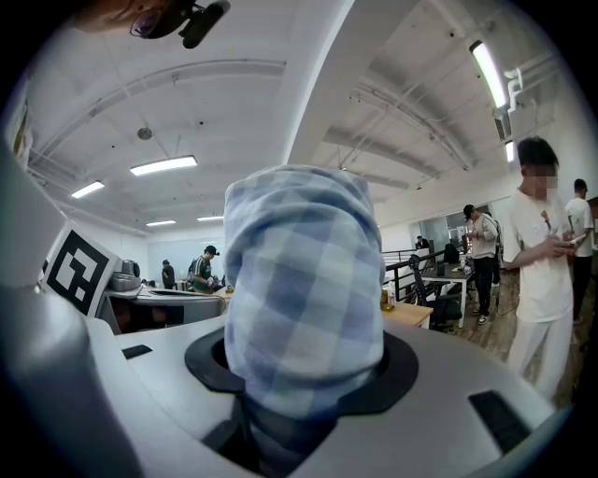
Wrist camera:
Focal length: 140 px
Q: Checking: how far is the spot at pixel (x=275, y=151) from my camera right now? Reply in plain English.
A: It's roughly 2.81 m from the lens.
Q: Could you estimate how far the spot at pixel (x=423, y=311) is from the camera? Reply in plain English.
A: That's 0.79 m.
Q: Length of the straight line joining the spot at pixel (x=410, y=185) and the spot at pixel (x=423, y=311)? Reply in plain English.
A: ~6.15 m
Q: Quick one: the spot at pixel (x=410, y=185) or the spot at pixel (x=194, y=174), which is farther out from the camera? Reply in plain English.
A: The spot at pixel (x=410, y=185) is further.
